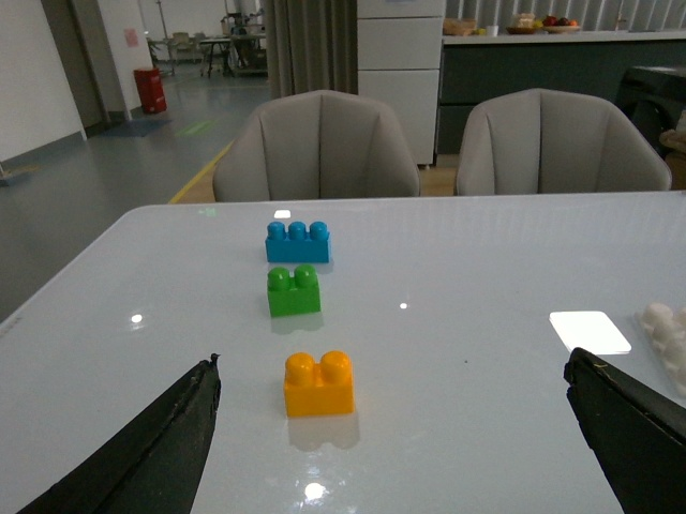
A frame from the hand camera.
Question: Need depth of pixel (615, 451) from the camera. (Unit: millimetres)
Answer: 83 mm

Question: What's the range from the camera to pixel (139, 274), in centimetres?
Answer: 64.8 cm

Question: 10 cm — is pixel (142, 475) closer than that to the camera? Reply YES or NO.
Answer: YES

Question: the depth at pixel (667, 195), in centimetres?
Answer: 87.2 cm

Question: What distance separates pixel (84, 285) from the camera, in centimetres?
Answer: 62.6 cm

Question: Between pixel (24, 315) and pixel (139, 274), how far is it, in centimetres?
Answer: 15.2 cm

